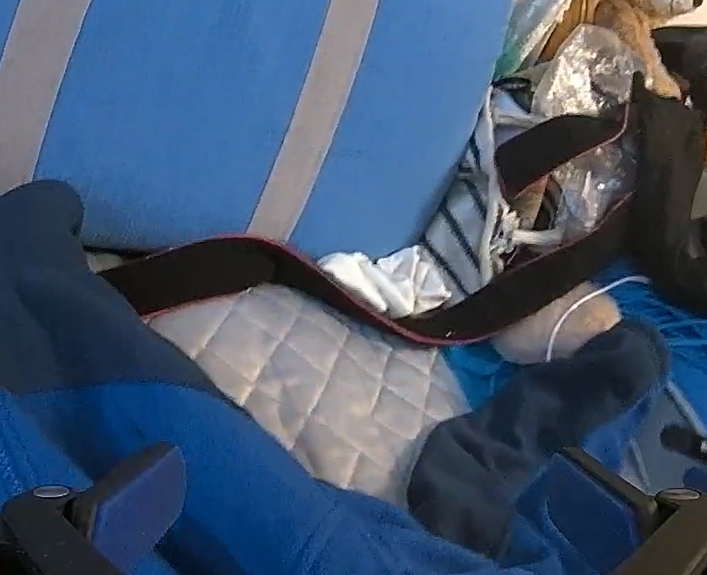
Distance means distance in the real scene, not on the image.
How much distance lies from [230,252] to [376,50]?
19.3 centimetres

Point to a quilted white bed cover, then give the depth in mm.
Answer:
[333,378], 491 mm

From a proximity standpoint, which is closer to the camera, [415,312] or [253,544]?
[253,544]

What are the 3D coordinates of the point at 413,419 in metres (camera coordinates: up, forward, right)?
(-0.101, 0.509, 0.045)

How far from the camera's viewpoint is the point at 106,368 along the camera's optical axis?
316mm

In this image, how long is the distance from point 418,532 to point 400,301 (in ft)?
0.931

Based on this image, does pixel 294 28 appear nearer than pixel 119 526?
No

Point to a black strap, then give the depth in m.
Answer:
[277,269], 0.532 m

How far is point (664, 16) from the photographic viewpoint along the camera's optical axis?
849 mm

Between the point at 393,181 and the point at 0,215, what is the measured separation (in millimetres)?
331

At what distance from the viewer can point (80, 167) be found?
1.364 feet

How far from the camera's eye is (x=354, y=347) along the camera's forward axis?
533mm

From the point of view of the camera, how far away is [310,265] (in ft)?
1.745

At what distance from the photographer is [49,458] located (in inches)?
10.64

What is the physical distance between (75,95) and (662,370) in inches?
19.63

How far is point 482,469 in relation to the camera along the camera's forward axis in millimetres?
466

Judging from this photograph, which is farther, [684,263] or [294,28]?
[684,263]

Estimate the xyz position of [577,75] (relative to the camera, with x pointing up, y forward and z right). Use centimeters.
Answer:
(21.6, 63.6, 22.6)

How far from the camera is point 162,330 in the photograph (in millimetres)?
438
